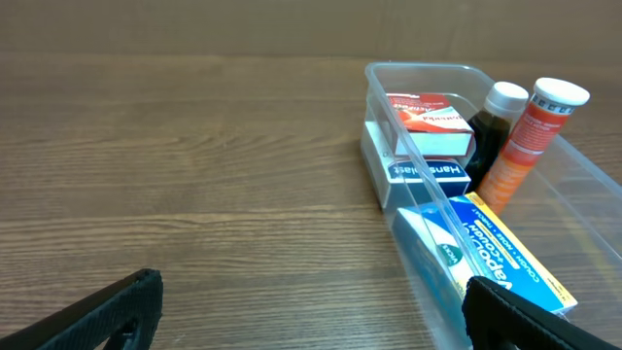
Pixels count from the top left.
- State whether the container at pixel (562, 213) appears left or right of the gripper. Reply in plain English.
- Confirmed: right.
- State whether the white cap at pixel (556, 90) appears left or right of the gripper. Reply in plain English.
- Confirmed: right.
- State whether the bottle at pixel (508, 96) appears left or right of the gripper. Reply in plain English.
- Confirmed: right.
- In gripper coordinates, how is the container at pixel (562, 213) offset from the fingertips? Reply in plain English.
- The fingertips will meet the container at pixel (562, 213) after a gripper-frame move of 7.5 inches to the right, 2.3 inches down and 5.1 inches forward.
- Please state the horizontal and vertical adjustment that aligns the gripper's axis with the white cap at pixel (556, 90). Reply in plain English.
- Go 6.8 inches to the right and 1.1 inches up.
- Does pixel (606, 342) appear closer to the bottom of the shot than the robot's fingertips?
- Yes.
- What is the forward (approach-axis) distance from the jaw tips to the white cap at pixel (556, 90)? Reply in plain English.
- 6.1 inches more.
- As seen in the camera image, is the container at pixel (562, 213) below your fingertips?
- No.
